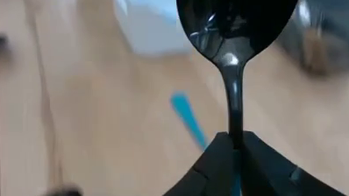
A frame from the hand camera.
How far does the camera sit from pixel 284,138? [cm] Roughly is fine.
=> It's 32cm away.
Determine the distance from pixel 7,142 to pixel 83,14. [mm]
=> Best guess: 243mm.
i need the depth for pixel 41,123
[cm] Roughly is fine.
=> Its depth is about 30cm.
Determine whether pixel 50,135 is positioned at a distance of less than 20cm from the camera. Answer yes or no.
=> no
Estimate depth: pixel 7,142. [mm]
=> Around 285mm.
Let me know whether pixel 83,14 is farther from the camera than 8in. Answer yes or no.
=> yes
